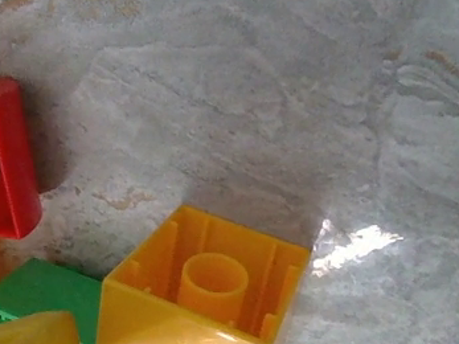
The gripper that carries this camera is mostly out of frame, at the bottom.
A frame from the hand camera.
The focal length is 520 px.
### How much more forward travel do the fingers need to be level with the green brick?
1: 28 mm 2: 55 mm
1: 28 mm

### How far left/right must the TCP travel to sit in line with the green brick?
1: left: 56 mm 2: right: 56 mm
1: left: 56 mm

